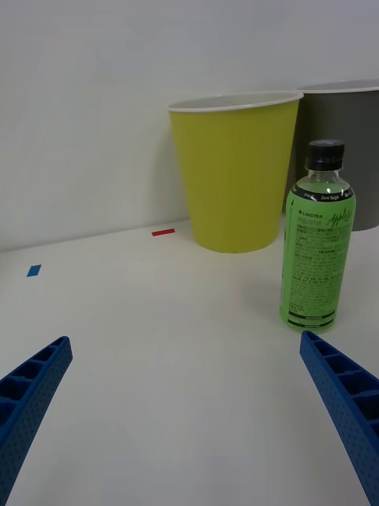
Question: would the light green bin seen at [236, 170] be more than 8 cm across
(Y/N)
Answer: Y.

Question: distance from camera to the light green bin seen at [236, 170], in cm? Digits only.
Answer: 44.2

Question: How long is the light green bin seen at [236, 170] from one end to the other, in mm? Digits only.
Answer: 282

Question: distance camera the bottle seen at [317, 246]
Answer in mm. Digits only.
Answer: 294

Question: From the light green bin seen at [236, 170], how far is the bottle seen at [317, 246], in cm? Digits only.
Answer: 19.4

